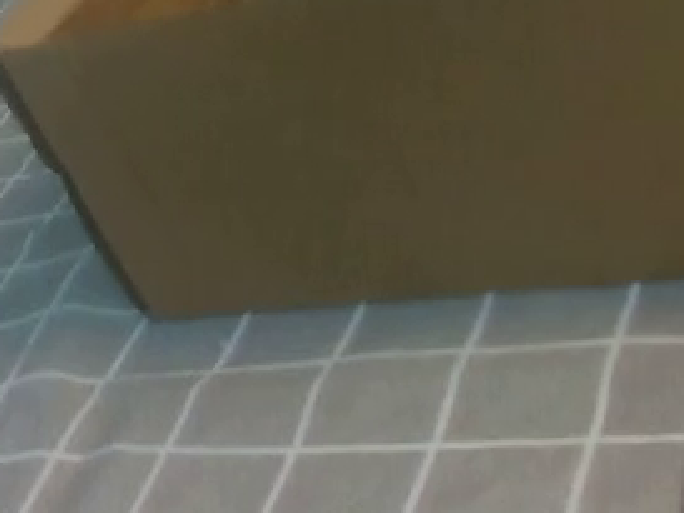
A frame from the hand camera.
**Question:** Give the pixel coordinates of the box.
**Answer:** (567, 106)

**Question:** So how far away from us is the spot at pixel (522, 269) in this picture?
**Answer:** 0.483 meters

